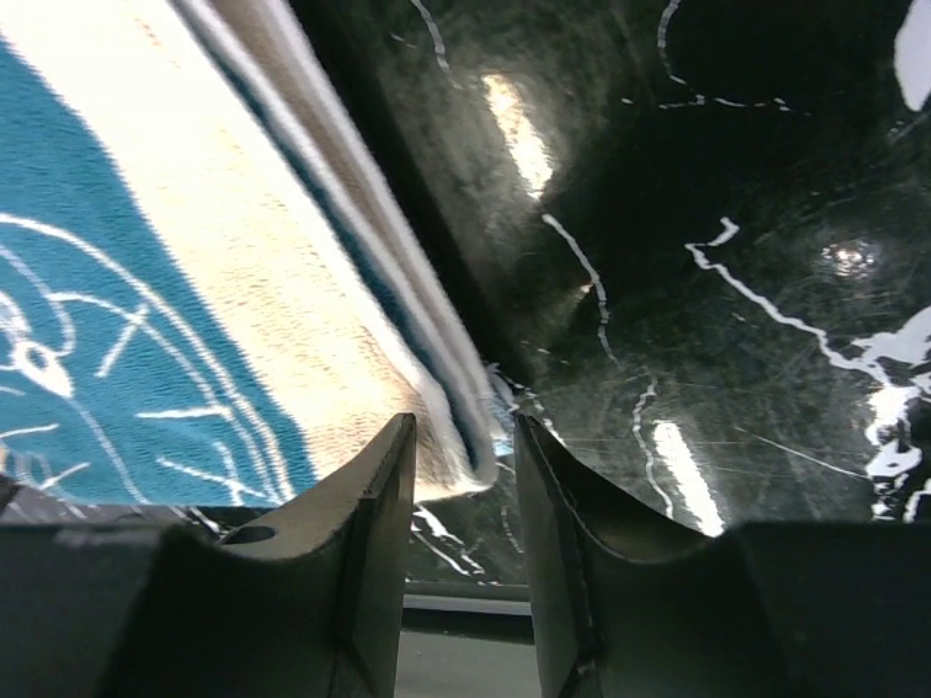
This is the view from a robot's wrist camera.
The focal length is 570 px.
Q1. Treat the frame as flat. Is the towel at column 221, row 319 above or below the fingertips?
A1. In the frame, the towel at column 221, row 319 is above the fingertips.

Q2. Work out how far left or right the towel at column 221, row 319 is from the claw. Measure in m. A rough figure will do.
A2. About 0.07 m to the left, I think.

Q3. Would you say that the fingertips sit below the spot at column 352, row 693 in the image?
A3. No.

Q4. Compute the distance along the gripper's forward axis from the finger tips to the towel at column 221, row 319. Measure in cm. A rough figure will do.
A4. Estimated 3 cm.

